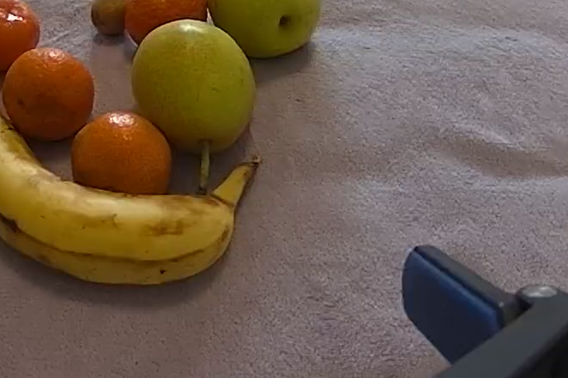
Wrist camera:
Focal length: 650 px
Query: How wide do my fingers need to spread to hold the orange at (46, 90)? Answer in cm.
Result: 4.8
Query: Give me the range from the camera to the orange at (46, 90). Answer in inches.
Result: 12.4
